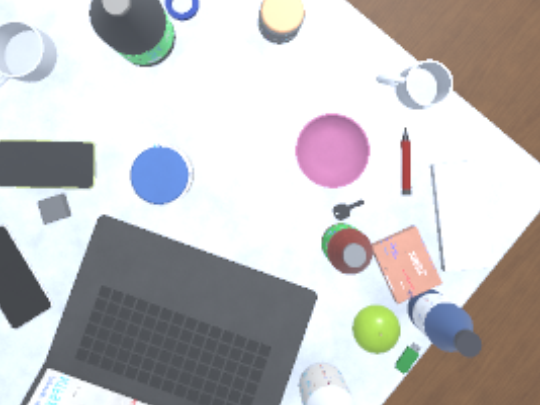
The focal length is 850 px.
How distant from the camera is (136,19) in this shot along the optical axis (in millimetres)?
986

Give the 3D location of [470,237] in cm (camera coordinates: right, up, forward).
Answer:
(29.1, -5.0, 126.3)

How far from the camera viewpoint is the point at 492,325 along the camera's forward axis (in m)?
2.089

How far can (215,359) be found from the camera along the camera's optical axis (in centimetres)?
127.3

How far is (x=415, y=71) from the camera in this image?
49.88 inches

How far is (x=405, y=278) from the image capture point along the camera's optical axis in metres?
1.259

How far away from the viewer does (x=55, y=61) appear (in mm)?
1247

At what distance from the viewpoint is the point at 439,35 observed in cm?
204.4

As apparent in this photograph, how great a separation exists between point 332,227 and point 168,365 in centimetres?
31.0

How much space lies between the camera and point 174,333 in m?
1.269

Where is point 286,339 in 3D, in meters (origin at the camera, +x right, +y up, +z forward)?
(0.023, -0.196, 1.276)

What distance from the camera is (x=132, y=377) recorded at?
4.169 feet

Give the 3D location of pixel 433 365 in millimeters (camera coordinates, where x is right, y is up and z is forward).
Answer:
(386, -379, 2089)
